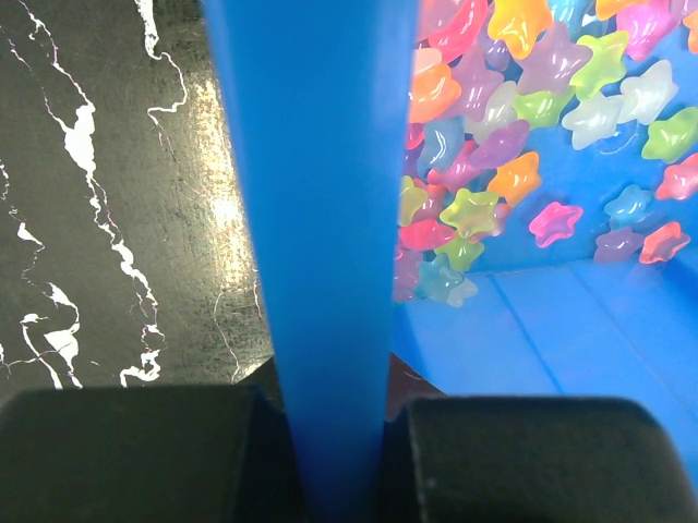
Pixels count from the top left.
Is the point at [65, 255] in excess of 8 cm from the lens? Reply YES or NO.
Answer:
YES.
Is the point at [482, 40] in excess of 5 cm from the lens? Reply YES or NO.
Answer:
YES.
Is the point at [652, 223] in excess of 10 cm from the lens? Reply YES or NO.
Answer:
YES.
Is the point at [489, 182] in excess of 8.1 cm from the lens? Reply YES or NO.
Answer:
YES.
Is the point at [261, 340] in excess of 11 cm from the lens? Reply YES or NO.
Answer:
YES.
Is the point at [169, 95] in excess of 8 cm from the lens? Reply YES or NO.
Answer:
YES.
